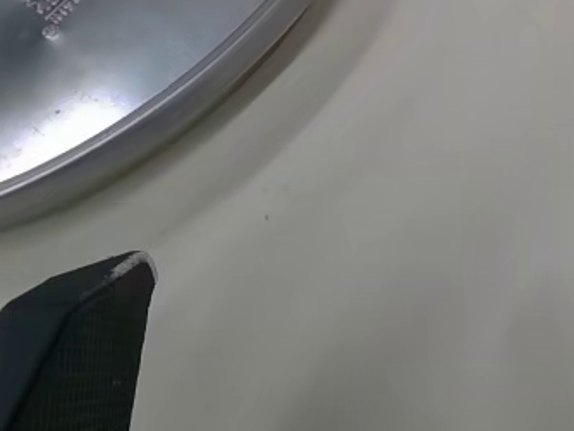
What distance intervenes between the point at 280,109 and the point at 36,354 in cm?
10.7

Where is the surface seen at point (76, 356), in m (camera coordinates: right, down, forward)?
(-0.022, 0.015, 0.072)

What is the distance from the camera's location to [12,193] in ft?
0.442

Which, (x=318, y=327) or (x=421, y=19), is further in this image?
(x=421, y=19)

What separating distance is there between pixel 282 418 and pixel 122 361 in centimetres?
5.2

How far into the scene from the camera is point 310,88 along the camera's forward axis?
16.5 centimetres

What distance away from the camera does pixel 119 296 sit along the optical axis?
0.288ft

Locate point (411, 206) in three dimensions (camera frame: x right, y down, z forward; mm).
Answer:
(28, -2, 151)

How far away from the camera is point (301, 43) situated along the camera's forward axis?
170 millimetres

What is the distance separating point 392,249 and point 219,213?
0.040 m

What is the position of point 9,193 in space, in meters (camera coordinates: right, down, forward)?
(-0.054, -0.004, 0.135)

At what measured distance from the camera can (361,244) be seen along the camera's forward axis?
148 mm

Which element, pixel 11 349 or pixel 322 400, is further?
pixel 322 400

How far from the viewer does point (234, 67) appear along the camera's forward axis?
5.73 inches

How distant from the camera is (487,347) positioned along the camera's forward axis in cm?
13.1

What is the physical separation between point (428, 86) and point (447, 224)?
0.037 metres

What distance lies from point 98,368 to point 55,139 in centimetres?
9.8

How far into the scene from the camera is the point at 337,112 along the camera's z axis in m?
0.162

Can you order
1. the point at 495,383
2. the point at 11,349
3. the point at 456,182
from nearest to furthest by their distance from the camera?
the point at 11,349, the point at 495,383, the point at 456,182

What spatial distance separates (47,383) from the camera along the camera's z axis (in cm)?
6.5

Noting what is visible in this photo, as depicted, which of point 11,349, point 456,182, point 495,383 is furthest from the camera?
point 456,182

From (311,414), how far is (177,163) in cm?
6.6

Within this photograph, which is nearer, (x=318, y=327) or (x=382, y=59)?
(x=318, y=327)
